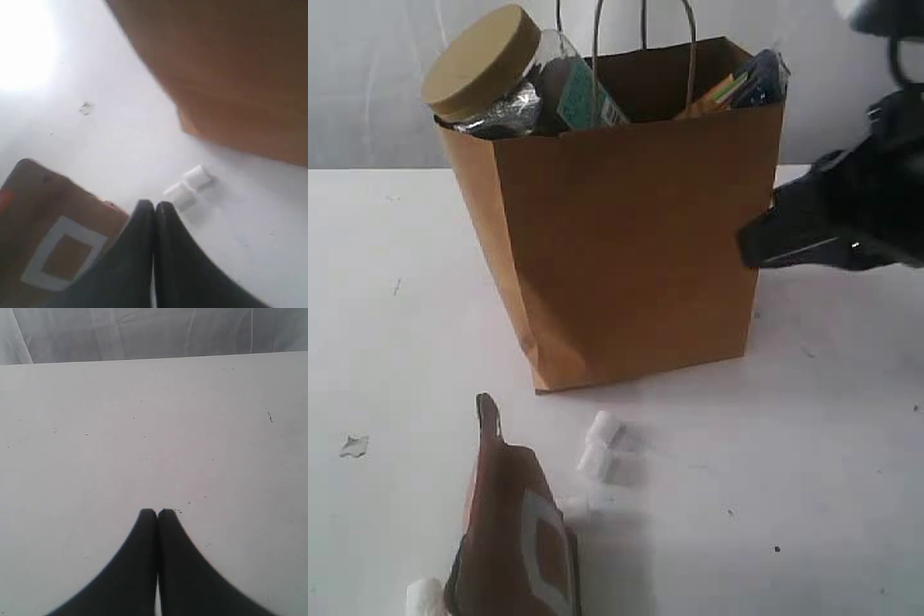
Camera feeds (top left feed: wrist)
Of the spot at [160, 32] and the spot at [183, 89], the one with the larger depth is the spot at [183, 89].
In this image, the depth of the pouch at [34, 244] is roughly 29.0 centimeters.
Compared with the spot at [237, 15], the spot at [16, 201] is farther from the lens by 8.8 centimeters.
The depth at the spot at [299, 115] is 24.6 centimeters.
Of the two, the spot at [239, 93] and the spot at [116, 98], the farther is the spot at [116, 98].
